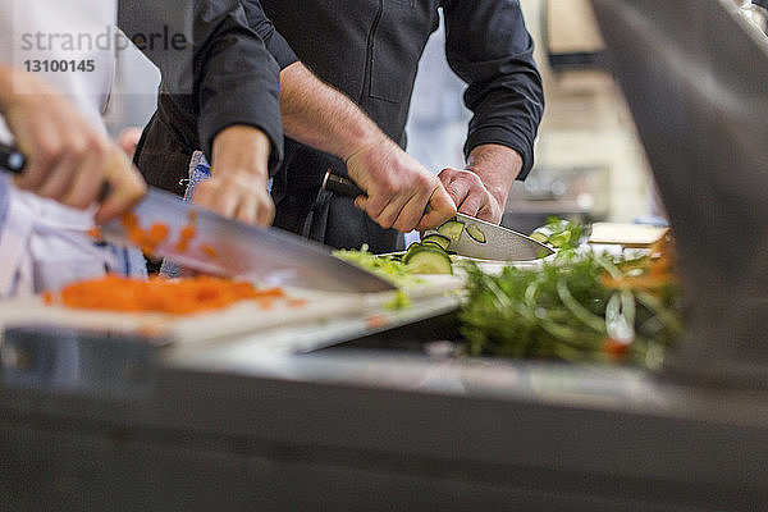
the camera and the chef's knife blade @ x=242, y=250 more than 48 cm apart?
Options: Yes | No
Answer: Yes
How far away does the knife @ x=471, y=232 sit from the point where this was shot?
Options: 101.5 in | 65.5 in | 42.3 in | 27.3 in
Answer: 65.5 in
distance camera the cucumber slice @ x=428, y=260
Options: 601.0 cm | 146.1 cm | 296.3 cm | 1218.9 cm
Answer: 146.1 cm
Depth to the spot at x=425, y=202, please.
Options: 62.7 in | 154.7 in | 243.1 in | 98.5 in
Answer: 62.7 in
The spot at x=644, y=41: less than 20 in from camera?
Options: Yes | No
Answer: No
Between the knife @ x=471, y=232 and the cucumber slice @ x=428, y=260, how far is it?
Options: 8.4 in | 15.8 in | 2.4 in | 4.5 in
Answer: 8.4 in
